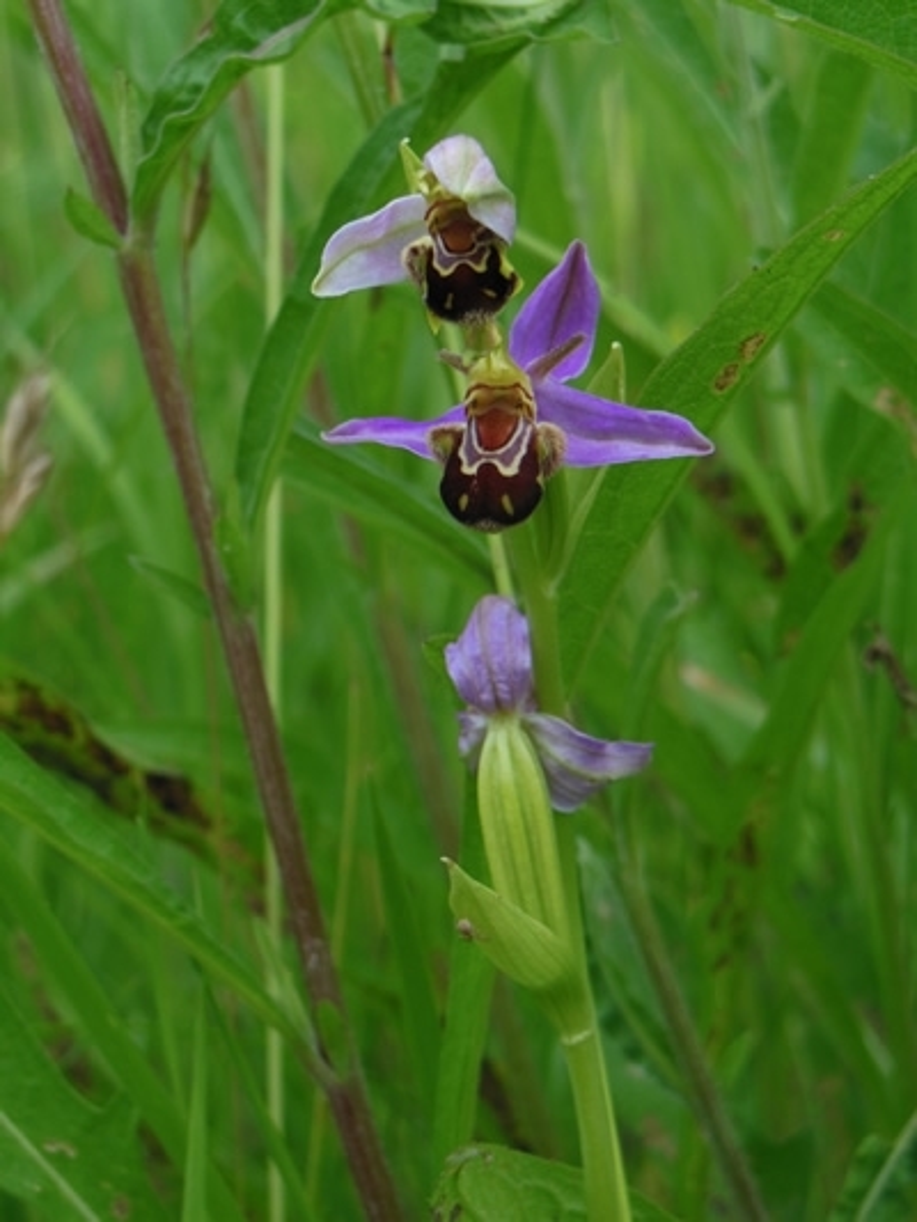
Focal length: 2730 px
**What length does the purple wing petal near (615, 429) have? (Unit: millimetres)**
14 millimetres.

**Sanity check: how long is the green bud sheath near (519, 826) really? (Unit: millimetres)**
19 millimetres.

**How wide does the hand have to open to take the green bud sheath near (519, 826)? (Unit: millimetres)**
6 millimetres.

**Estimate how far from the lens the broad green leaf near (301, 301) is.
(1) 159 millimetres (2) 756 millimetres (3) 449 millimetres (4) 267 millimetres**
4

